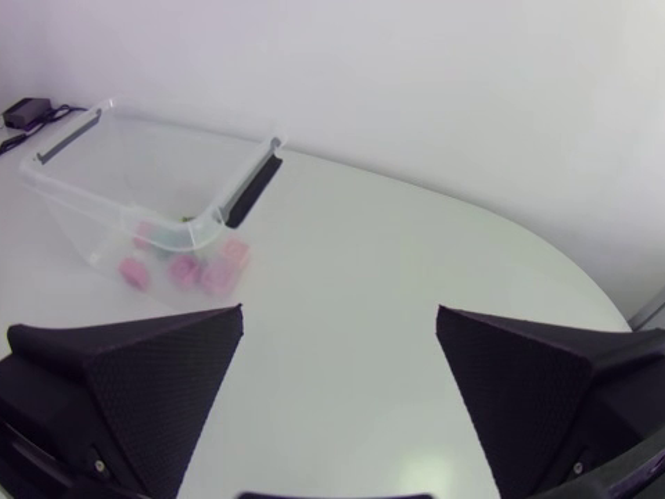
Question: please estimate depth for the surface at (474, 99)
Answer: It's 44.9 centimeters away.

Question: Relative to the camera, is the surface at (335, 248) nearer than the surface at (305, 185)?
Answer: yep

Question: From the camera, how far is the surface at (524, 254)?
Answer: 50.6 centimeters, roughly.

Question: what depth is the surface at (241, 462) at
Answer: The camera is 24.3 centimeters from the surface at (241, 462).

